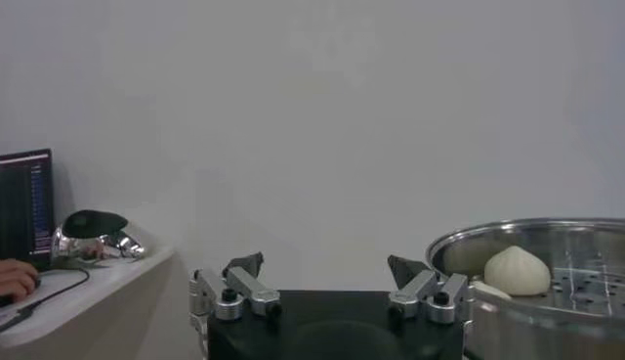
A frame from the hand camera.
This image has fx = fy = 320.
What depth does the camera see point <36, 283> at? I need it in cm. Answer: 53.0 centimeters
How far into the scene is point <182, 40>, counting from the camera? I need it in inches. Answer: 25.9 inches
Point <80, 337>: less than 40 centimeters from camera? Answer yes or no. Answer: No
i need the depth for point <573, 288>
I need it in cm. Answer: 41.3 centimeters
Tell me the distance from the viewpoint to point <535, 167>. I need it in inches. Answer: 24.9 inches
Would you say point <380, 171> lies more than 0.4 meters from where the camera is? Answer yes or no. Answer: Yes
